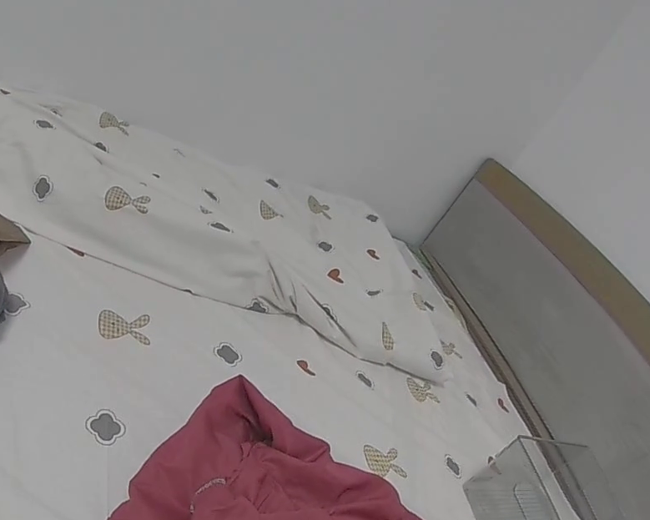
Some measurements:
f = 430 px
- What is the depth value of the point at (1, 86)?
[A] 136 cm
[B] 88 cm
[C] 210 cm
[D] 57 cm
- [B] 88 cm
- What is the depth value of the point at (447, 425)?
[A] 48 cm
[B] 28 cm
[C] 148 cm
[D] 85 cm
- [D] 85 cm
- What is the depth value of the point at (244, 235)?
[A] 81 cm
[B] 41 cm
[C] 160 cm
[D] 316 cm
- [A] 81 cm
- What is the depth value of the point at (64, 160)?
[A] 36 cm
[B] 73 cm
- [B] 73 cm
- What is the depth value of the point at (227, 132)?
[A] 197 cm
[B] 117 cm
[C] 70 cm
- [B] 117 cm
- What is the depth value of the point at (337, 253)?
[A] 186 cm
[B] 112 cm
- [B] 112 cm
